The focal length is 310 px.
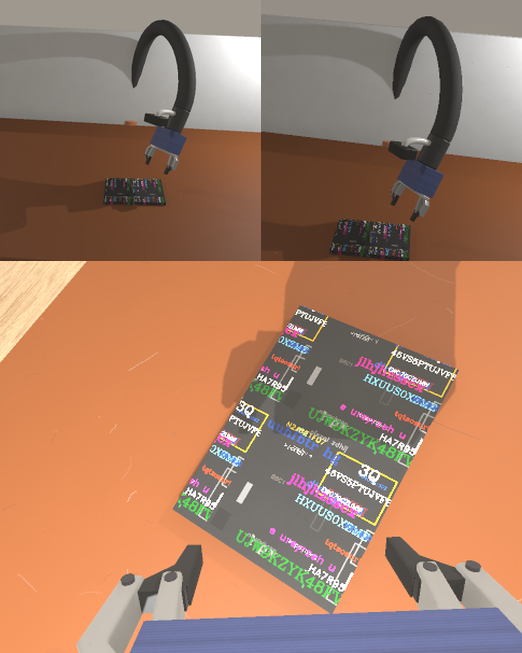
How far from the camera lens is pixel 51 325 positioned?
0.873 feet

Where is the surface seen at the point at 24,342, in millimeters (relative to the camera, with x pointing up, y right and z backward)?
(99, -203, -266)

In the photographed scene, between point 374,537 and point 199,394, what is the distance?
0.156 metres

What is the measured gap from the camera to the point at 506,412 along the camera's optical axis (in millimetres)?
193

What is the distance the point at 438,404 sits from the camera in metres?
0.192

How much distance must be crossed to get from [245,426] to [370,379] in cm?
8.9

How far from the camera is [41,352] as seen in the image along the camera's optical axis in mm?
261

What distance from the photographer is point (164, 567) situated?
20.5cm

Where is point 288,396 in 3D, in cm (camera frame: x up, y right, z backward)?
(4.2, 1.9, -20.8)

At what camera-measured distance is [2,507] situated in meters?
0.234

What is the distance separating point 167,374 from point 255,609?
17.9cm

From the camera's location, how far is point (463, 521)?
0.184 meters

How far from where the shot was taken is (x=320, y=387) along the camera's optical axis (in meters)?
0.206

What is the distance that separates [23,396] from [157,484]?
144 mm

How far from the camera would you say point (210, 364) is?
234mm

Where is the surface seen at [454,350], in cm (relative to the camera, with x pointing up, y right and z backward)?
(7.3, 13.3, -20.7)

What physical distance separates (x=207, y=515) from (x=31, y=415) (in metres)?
0.173

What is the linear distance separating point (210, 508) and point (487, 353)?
0.698ft
